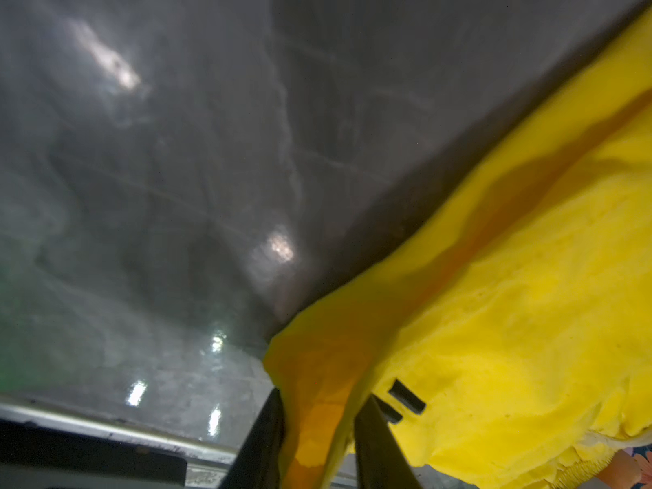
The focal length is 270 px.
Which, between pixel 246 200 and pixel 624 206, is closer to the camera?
pixel 246 200

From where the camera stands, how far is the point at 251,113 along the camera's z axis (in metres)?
0.05

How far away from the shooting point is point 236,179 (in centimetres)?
5.7

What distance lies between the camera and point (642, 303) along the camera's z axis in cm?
13.0

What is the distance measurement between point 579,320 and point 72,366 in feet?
0.63

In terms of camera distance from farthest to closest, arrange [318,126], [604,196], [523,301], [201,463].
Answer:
1. [201,463]
2. [523,301]
3. [604,196]
4. [318,126]

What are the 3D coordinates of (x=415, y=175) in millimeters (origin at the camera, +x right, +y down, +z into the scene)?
(21, -15, 66)

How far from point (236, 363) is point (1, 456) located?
0.234 ft

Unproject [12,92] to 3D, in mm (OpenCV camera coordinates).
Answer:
(-48, -22, 40)

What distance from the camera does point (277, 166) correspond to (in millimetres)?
57

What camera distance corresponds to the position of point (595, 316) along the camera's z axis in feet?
0.41

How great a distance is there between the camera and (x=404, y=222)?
0.07 metres

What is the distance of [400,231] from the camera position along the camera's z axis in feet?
0.25

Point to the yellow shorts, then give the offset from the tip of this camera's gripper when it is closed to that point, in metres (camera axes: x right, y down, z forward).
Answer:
(539, 296), offset (0.083, -0.033, 0.010)

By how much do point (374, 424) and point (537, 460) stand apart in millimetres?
200

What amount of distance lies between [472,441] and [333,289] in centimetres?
16.1

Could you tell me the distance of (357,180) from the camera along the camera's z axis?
0.209 feet

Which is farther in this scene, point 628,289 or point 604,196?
point 628,289
